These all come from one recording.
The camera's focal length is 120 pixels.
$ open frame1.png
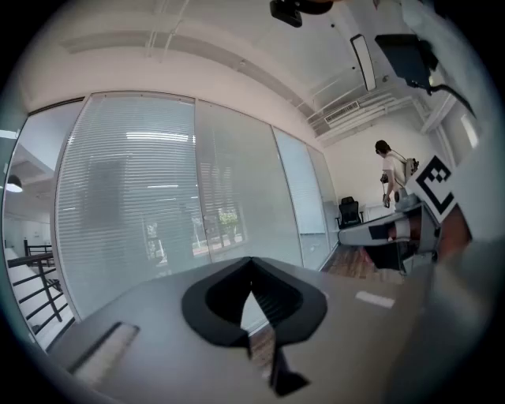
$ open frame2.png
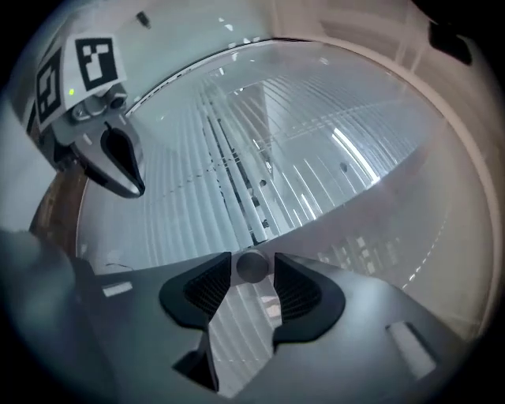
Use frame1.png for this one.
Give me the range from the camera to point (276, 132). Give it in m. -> 1.213
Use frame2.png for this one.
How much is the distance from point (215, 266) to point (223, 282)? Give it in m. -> 0.025
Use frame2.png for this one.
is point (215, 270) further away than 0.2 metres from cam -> No
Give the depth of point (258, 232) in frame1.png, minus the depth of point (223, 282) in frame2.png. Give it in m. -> 0.720
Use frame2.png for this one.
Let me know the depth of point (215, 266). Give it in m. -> 0.075
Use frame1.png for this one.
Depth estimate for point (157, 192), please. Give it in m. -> 0.500
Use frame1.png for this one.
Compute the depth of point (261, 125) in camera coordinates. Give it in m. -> 1.090
